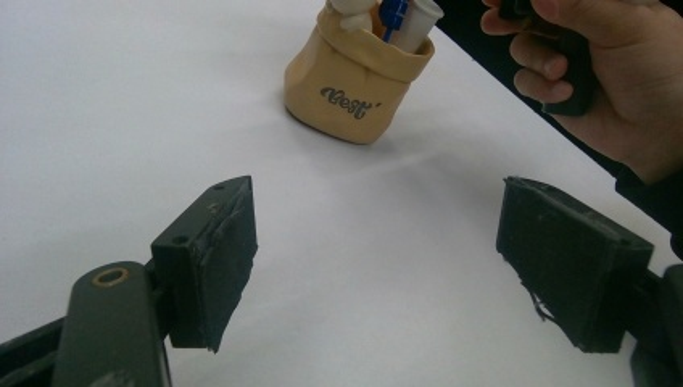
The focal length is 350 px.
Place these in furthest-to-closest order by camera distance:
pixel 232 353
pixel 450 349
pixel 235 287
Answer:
pixel 450 349
pixel 232 353
pixel 235 287

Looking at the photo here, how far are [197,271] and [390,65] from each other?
0.181 m

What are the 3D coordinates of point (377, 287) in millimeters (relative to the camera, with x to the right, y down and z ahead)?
(19, 49, 184)

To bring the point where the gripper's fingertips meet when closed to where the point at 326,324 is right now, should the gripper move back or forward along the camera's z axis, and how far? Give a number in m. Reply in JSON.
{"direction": "forward", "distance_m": 0.047}

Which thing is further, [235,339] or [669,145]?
[669,145]

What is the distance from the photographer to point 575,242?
0.075 metres

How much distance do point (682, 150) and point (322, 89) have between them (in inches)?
8.40

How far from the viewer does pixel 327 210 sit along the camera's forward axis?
206mm

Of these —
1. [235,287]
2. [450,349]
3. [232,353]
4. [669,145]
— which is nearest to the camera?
[235,287]

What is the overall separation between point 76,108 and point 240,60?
0.124m

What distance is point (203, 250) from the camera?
67mm

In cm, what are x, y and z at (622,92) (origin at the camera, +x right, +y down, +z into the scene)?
(15.8, -5.7, 19.5)

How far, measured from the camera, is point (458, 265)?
0.220 m

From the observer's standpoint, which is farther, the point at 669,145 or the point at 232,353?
the point at 669,145

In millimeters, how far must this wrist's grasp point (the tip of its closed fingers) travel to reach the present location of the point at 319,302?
75

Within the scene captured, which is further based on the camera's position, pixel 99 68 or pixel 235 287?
pixel 99 68

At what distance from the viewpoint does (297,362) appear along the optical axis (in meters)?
0.143

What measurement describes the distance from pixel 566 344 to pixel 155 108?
0.284 meters

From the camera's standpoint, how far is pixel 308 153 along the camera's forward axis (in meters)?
0.232

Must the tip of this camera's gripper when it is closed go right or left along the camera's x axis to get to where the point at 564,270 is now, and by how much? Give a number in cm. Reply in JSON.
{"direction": "right", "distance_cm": 4.0}

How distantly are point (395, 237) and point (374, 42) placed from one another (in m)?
0.116

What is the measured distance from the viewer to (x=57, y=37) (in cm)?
20.8

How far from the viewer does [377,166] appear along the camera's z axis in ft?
0.833

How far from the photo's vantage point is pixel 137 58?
0.224 meters

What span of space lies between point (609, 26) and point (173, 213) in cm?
23.7

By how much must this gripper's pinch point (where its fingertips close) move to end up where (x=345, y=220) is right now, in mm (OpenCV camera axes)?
(-7, 14, 95)

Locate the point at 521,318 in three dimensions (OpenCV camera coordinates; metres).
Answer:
(0.109, 0.076, 0.211)
